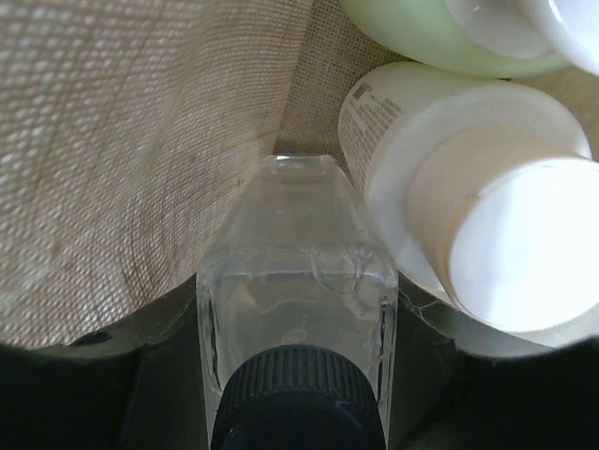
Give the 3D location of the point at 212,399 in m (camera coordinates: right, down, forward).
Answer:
(-0.022, 0.043, 0.102)

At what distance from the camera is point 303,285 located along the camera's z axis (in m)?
0.098

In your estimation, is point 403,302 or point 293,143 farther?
point 293,143

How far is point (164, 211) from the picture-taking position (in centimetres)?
13.2

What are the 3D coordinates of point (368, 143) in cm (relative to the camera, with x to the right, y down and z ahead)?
(2.3, -2.7, 13.7)

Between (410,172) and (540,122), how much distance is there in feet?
0.129

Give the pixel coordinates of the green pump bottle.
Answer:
(420, 19)

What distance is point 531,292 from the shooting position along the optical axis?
101 millimetres

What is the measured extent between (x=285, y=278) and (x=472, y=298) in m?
0.046

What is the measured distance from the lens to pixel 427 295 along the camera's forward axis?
0.336ft

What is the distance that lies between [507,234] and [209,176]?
110mm

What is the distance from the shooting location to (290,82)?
0.734 ft

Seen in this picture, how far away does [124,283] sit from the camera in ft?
0.375

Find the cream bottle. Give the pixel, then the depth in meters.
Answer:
[493, 207], 0.090 meters

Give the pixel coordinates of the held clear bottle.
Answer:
[296,281]

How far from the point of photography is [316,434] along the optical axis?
3.12 inches

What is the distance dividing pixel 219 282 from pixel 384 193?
0.054 metres

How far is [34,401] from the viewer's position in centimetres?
4.3

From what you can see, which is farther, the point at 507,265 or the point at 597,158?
the point at 597,158

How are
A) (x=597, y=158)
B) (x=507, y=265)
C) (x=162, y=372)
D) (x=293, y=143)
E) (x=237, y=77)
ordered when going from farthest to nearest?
(x=293, y=143) → (x=237, y=77) → (x=597, y=158) → (x=507, y=265) → (x=162, y=372)
